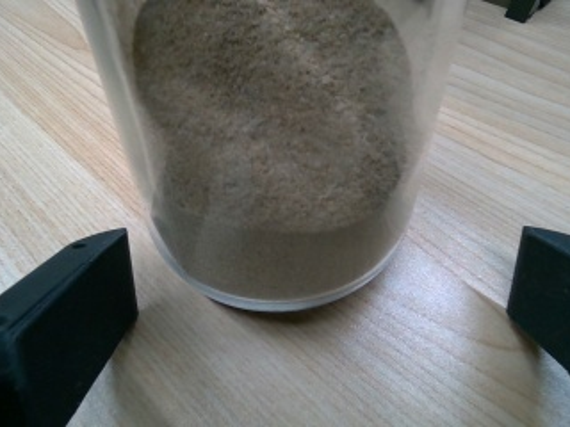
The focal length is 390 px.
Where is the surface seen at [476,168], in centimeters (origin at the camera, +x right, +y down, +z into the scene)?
(4.7, -1.1, 9.4)

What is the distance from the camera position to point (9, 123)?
0.101 metres

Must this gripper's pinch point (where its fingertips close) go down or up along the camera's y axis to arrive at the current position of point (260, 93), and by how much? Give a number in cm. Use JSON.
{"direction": "up", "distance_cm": 1.9}

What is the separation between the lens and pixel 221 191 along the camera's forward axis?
0.161ft

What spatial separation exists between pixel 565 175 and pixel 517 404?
59 millimetres

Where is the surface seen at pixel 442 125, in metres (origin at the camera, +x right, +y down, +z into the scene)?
(0.042, -0.024, 0.103)

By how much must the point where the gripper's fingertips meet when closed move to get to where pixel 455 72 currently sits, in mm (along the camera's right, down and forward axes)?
(43, -50, 5)

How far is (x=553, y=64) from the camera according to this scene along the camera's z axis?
122mm

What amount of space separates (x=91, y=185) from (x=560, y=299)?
0.092 meters

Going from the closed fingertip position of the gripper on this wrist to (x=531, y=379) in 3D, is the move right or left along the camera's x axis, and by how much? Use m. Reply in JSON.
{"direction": "right", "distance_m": 0.033}

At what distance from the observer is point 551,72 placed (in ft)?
0.391

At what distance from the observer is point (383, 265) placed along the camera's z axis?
0.074 meters

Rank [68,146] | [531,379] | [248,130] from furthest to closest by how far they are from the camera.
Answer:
[68,146] → [531,379] → [248,130]

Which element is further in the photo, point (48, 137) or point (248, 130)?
point (48, 137)

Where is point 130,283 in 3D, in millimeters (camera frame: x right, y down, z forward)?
(-24, 11, 61)

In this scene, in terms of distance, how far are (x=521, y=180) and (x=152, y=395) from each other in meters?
0.091

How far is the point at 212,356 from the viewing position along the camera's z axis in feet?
0.216

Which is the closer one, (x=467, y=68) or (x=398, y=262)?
(x=398, y=262)

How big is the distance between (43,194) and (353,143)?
0.243ft

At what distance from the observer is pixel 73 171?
9.1 cm

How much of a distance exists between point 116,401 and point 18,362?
28 millimetres

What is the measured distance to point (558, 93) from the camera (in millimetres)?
113

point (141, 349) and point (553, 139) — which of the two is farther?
point (553, 139)

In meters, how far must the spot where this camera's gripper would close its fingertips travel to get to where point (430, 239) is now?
0.038

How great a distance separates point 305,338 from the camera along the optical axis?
68 millimetres

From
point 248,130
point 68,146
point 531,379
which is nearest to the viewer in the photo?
point 248,130
